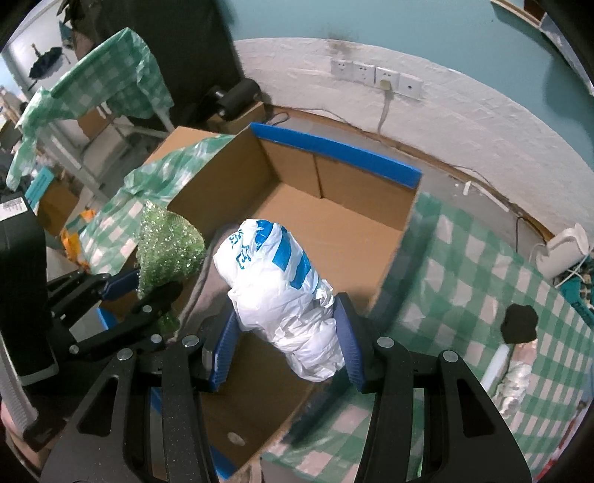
Question: Is the light green cloth at (452, 281) farther from the camera than the white plastic bag, or is it the other way around?
Answer: light green cloth

Question: width of the white plastic bag? Report lengths in meters. Number only.
Answer: 0.043

